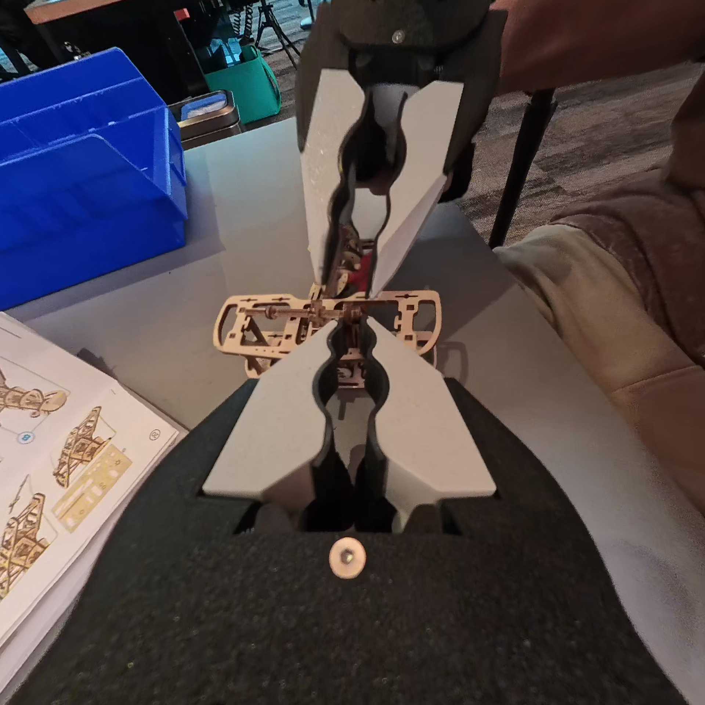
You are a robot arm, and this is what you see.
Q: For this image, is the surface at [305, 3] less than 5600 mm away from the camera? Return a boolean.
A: True
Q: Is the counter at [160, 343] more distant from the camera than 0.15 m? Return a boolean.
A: True
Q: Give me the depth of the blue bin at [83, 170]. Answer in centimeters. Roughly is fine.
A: 21 cm.
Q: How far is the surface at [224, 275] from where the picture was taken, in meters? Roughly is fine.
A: 0.26 m.
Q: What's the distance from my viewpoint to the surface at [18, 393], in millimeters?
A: 191 mm.
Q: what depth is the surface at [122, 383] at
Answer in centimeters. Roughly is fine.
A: 22 cm.
